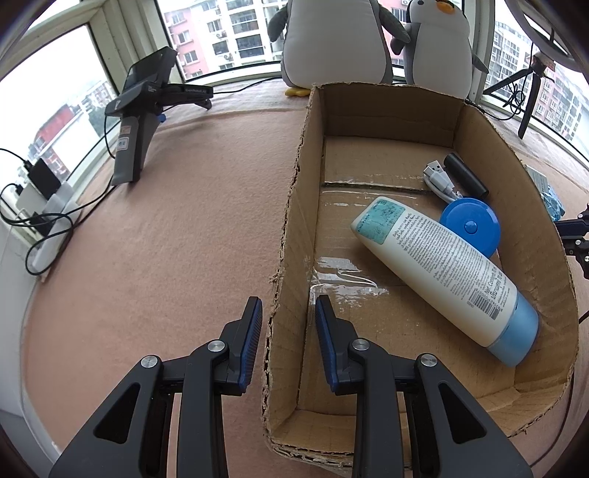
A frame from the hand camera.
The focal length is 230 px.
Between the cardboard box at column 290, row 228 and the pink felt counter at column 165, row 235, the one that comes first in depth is the cardboard box.
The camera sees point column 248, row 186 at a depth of twenty centimetres.
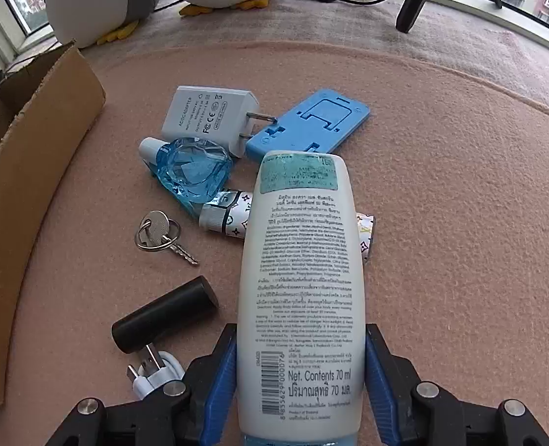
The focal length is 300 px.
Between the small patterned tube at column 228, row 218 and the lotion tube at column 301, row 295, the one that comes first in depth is the lotion tube.
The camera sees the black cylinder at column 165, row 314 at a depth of twelve centimetres.
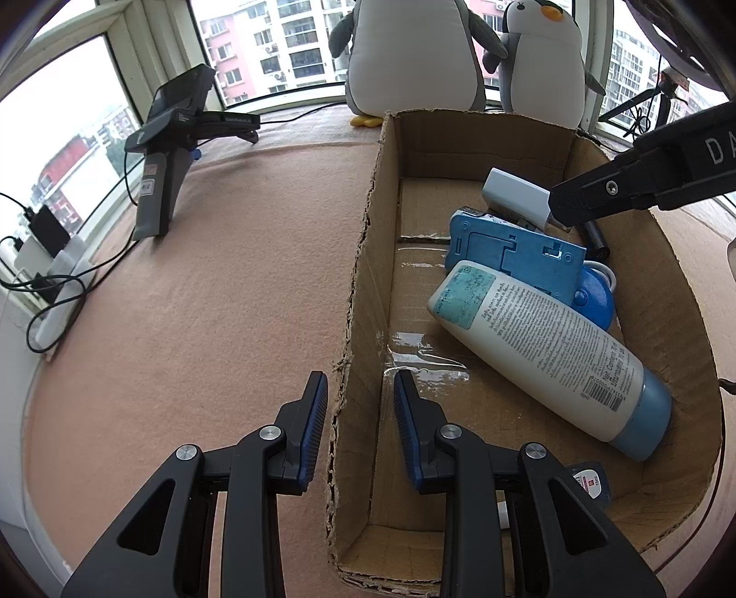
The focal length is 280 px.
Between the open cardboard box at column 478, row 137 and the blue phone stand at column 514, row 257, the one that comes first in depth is the blue phone stand.
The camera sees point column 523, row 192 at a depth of fourteen centimetres.
